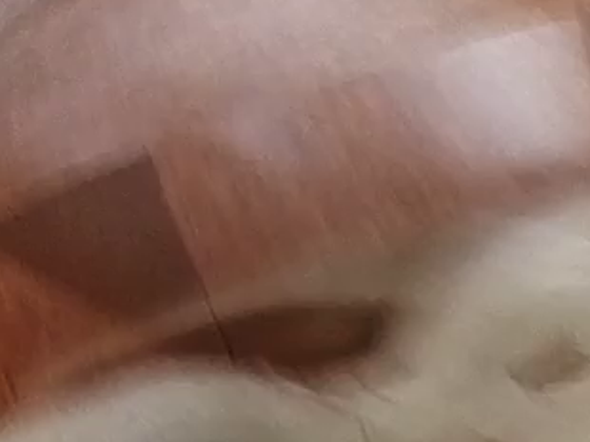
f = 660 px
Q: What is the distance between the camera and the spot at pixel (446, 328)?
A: 9.4 centimetres
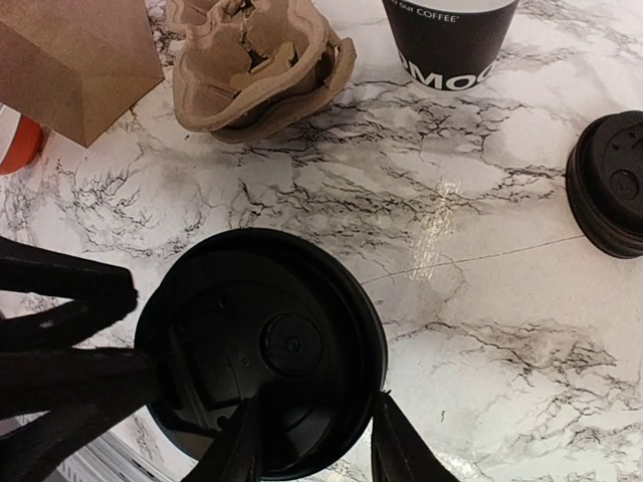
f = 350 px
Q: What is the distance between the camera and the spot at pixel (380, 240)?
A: 21.0 centimetres
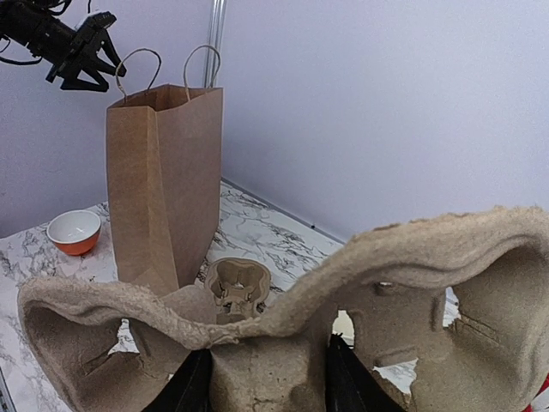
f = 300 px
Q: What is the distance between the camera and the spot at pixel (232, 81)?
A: 81.3 centimetres
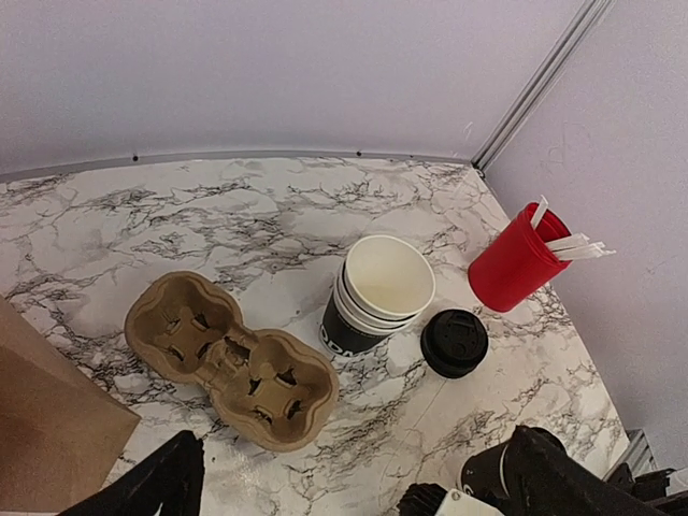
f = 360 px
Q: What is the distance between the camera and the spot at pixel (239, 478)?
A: 30.4 centimetres
